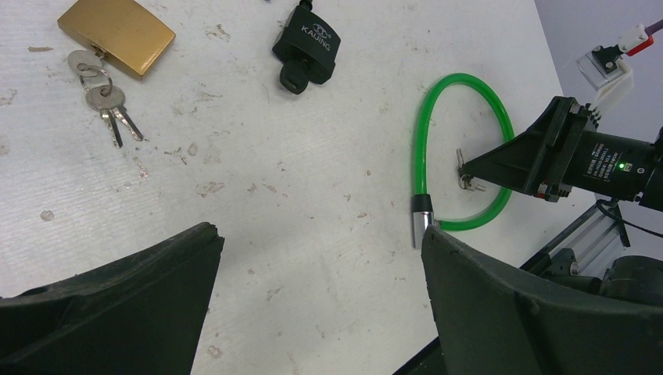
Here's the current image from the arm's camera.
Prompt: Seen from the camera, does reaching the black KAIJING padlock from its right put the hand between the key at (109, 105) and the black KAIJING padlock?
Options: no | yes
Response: no

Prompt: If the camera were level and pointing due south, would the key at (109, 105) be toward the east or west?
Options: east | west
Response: east

